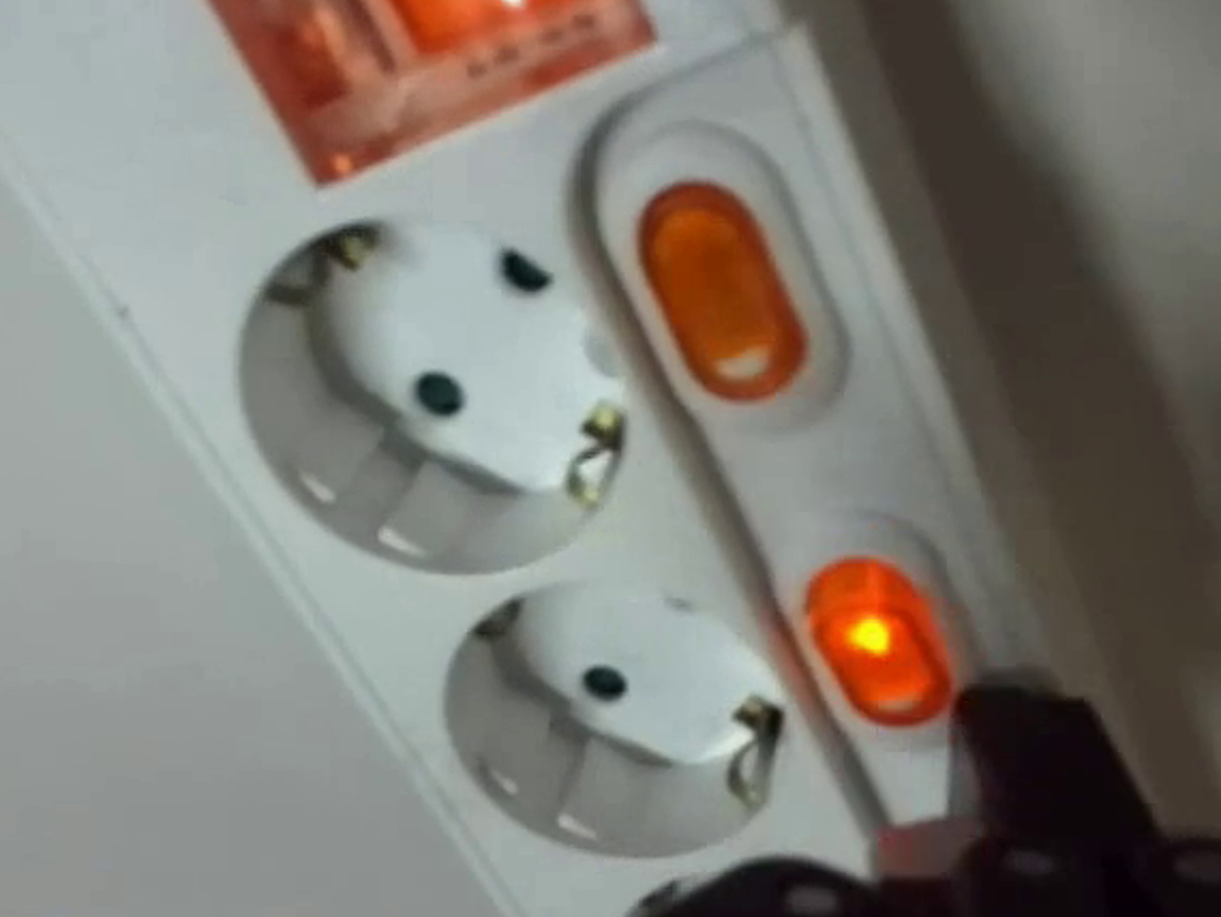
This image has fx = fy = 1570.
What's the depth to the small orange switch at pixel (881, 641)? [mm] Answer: It's 169 millimeters away.
